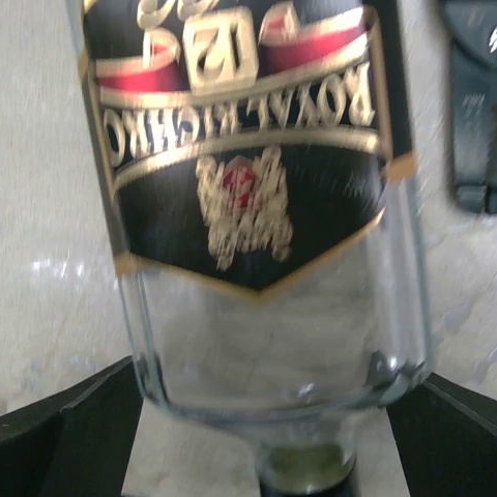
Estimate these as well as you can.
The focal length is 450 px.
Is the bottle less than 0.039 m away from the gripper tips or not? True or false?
False

